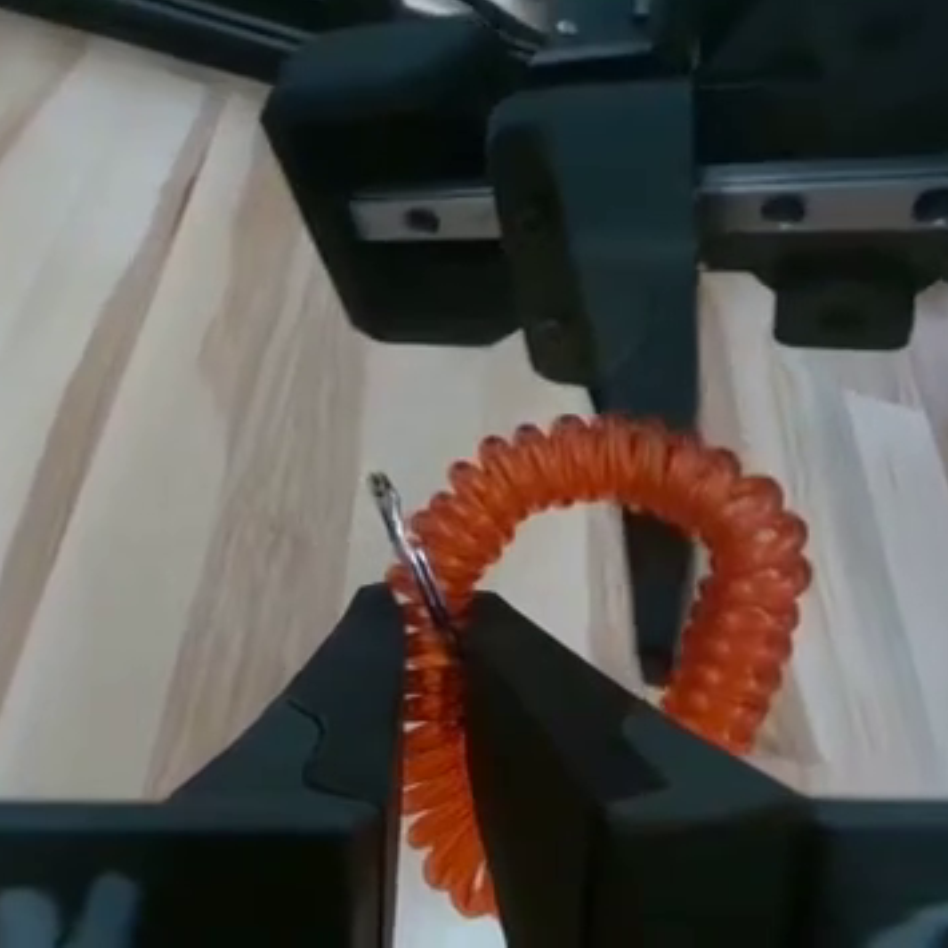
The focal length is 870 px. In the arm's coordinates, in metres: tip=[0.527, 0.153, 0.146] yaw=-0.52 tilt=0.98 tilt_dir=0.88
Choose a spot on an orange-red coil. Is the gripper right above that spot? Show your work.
Orange-red coil: at (607, 457)
Going straight down, the gripper lands at: (432, 621)
Gap right in the image ≈ 0.012 m
Gap up in the image ≈ 0.009 m
Image right, in the arm's axes = (cos(yaw), sin(yaw)) = (cos(-0.52), sin(-0.52)) = (0.868, -0.497)
Image up, in the arm's axes = (-sin(yaw), cos(yaw)) = (0.497, 0.868)
Move = gap right × image right + gap up × image up = 0.012 × (0.868, -0.497) + 0.009 × (0.497, 0.868) = (0.015, 0.002) m
Goal = tip + move = (0.527, 0.153) + (0.015, 0.002) = (0.542, 0.155) m
Length of the move = √(0.015² + 0.002²) = 0.015 m
Lined up (within 0.02 m)? 0.015 < 0.02, so yes
